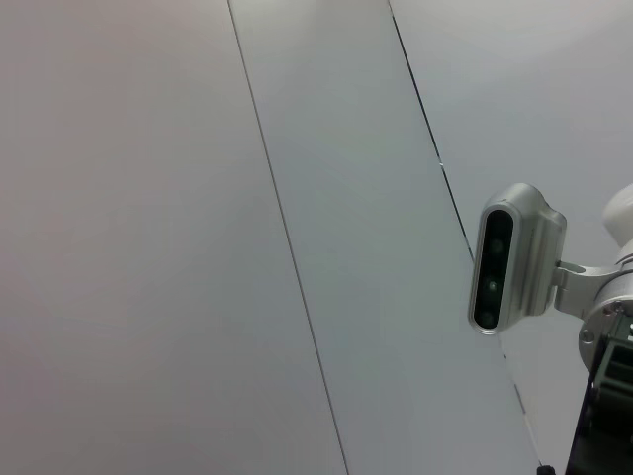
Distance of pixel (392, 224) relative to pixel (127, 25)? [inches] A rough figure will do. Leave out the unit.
15

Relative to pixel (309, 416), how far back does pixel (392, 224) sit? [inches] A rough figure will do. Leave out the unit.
6

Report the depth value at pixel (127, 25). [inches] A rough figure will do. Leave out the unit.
24

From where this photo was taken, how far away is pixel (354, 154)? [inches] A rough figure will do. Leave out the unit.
29

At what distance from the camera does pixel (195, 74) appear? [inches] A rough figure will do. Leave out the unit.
25

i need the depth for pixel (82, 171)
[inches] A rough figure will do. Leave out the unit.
20

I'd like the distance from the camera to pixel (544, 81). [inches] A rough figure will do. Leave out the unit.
29

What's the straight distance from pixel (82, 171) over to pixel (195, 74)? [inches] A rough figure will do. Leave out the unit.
7

